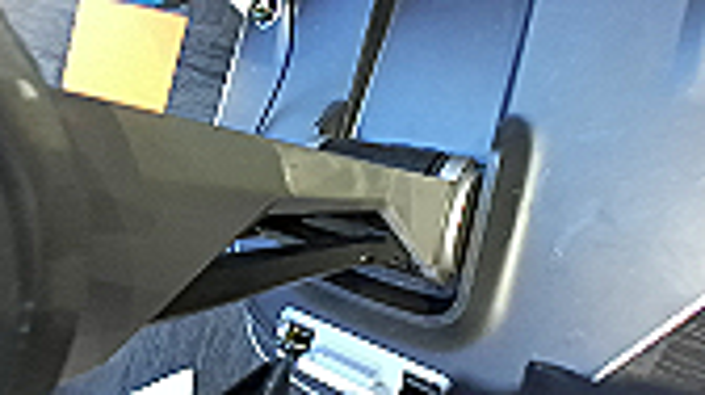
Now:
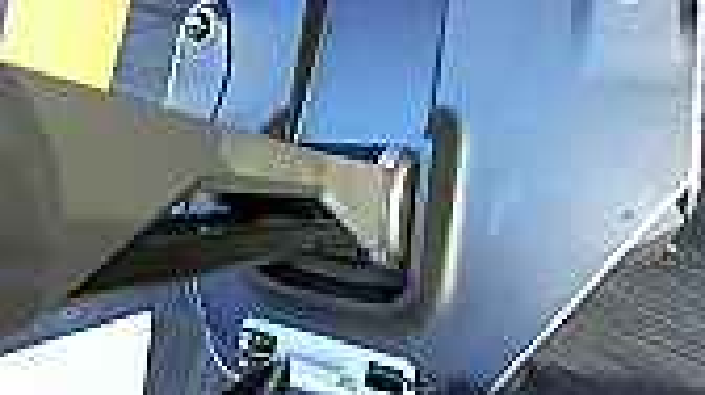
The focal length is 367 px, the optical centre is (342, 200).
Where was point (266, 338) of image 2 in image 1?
[304, 330]
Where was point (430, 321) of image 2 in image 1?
[474, 341]
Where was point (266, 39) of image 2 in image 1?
[330, 29]
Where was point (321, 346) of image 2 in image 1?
[358, 348]
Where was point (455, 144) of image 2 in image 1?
[524, 159]
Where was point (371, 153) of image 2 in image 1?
[434, 162]
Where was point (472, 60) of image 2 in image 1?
[553, 69]
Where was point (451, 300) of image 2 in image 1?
[500, 323]
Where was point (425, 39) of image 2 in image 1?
[501, 40]
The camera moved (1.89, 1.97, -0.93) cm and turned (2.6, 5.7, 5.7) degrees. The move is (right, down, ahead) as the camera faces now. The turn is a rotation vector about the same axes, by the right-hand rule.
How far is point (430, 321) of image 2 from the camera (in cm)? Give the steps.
Same point in image 1: (474, 341)
Lens distortion: small
With the camera's turn undone = (474, 341) rotated by (-2.6, -5.7, -5.7) degrees = (450, 344)
Disparity in y = 344 - 321 = 23 px
Pixels from centre = 344 - 200 = 144 px
Depth = (focal length * move down - pixels from centre * move ahead) / disparity = (367 * 1.97 - 144 * (-0.93)) / 23 = (722.99 - (-133.92)) / 23 = 856.91 / 23 = 37.3 cm
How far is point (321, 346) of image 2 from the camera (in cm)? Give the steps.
Same point in image 1: (358, 348)
Lens distortion: small
With the camera's turn undone = (358, 348) rotated by (-2.6, -5.7, -5.7) degrees = (337, 367)
Disparity in y = 367 - 346 = 21 px
Pixels from centre = 367 - 200 = 167 px
Depth = (focal length * move down - pixels from centre * move ahead) / disparity = (367 * 1.97 - 167 * (-0.93)) / 21 = (722.99 - (-155.31)) / 21 = 878.3 / 21 = 41.8 cm
